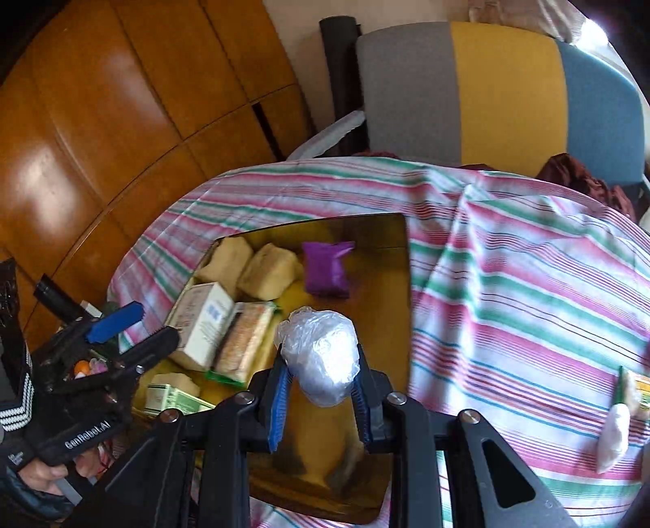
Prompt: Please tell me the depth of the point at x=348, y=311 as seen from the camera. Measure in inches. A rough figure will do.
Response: 10

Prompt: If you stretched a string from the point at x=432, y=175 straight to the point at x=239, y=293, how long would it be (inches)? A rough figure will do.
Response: 13

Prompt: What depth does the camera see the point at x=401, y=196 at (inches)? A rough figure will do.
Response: 14

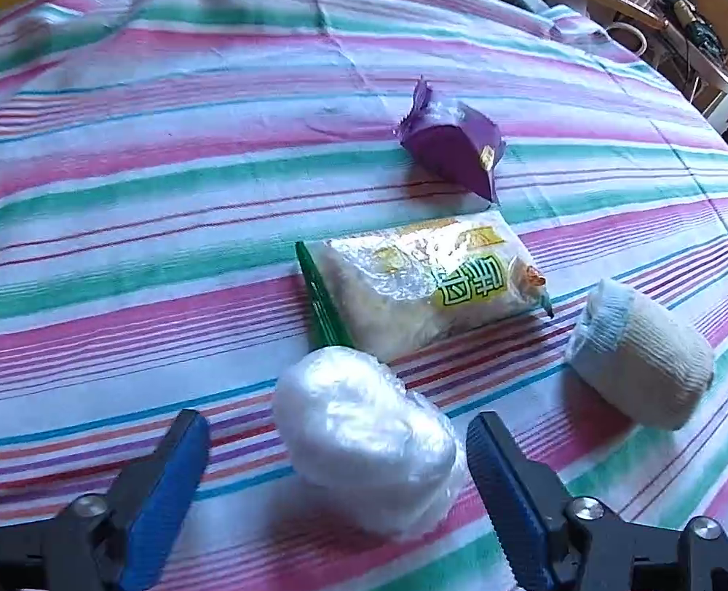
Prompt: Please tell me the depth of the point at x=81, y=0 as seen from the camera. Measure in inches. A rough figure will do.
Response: 8

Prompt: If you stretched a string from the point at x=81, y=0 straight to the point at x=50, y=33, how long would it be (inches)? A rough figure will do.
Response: 2

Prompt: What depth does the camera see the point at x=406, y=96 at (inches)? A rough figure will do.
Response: 10

